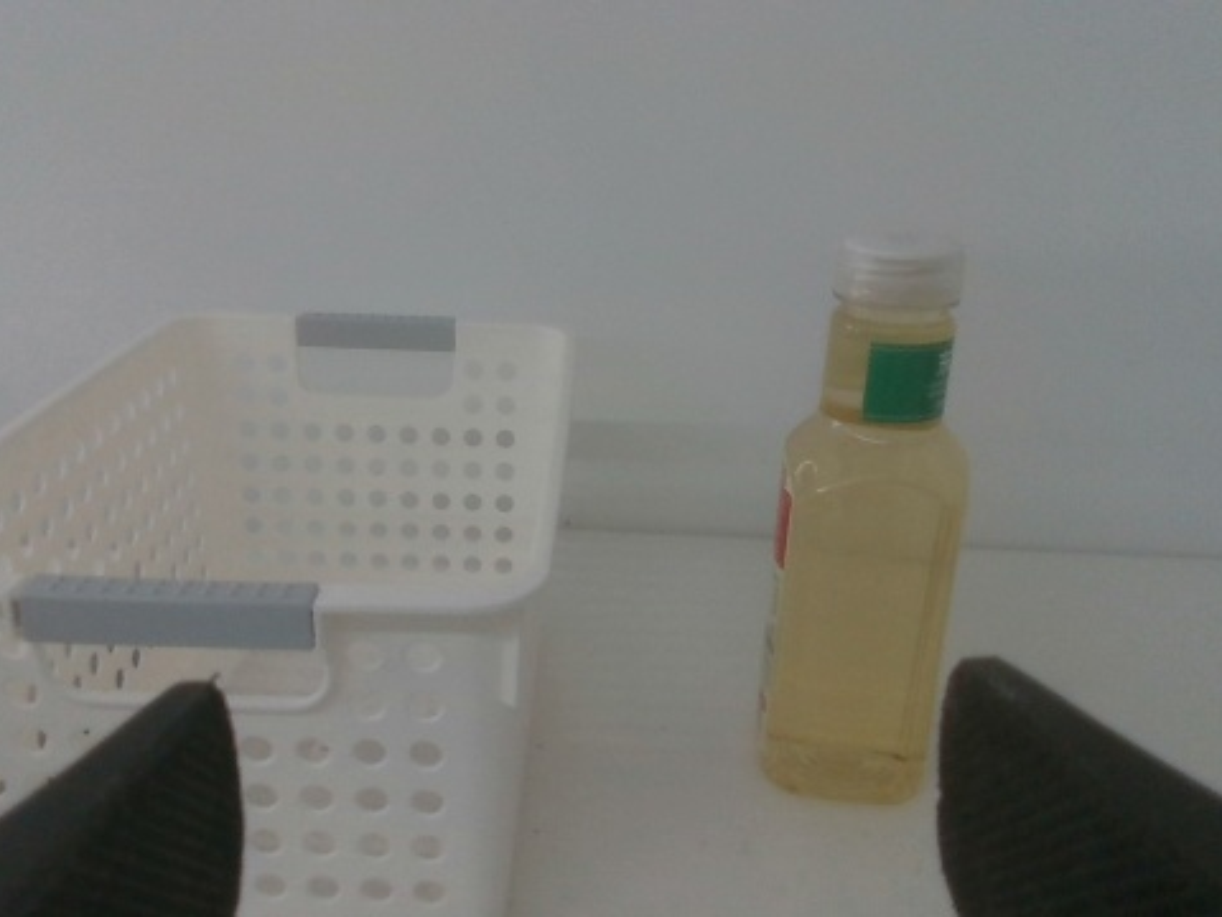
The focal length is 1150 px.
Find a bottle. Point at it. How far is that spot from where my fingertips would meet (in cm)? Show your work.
Where the fingertips would meet: pixel (601, 742), depth ≈ 11.9 cm
Bottle: pixel (871, 500), depth ≈ 37.8 cm
Forward = object depth − fingertip depth = 37.8 − 11.9 = 25.9 cm
Right of the fingertips ≈ 9.7 cm
Down from the fingertips ≈ -1.7 cm
Straight-line distance = √(forward² + right² + down²) = √(25.9² + 9.7² + (-1.7)²) = 27.7 cm
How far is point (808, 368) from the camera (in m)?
0.615
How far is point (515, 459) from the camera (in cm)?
53.1
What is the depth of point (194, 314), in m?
0.515
